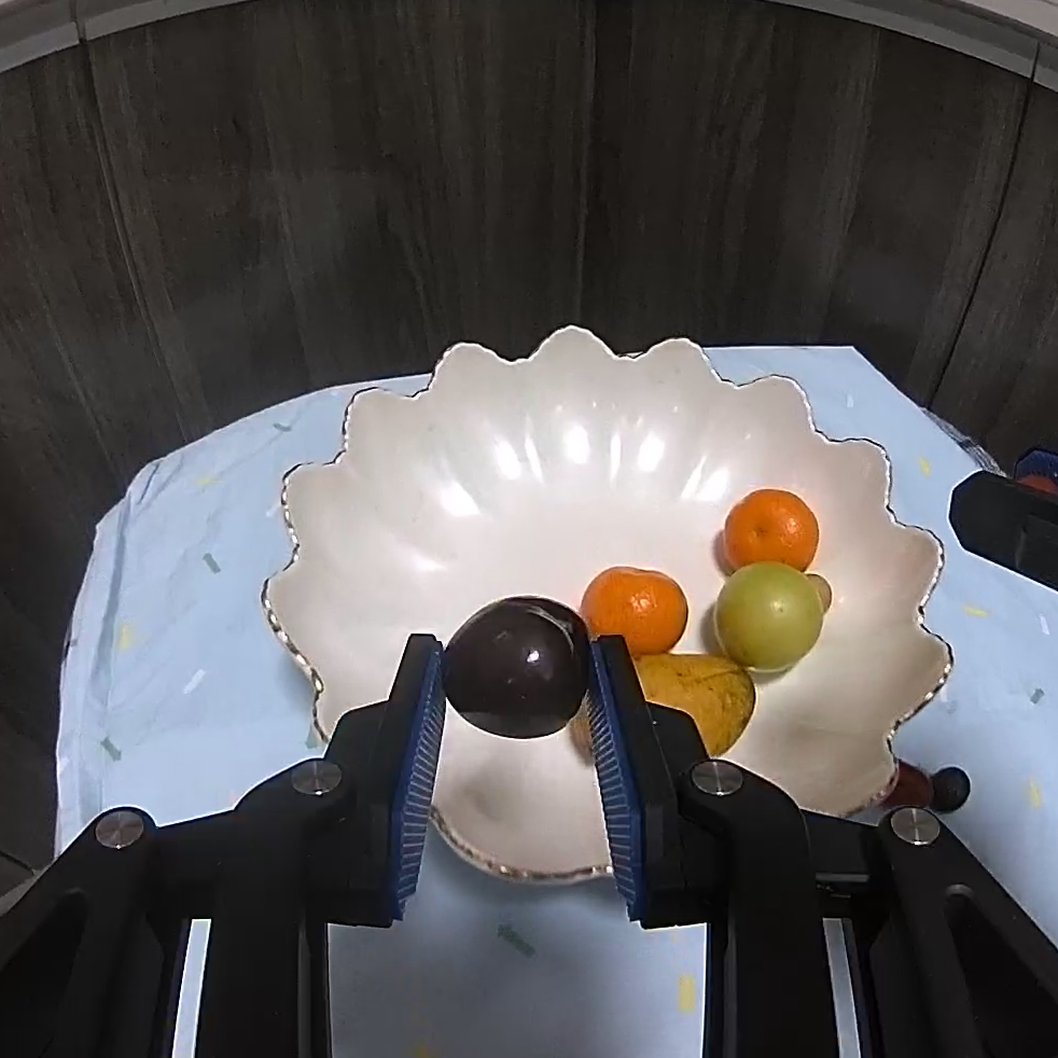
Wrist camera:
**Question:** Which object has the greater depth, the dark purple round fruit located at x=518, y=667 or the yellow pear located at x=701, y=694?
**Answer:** The yellow pear

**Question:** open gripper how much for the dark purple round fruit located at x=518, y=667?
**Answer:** 25 mm

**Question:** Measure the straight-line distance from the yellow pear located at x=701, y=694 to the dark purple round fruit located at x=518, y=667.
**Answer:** 152 mm

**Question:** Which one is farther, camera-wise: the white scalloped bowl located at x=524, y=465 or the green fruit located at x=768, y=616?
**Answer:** The white scalloped bowl

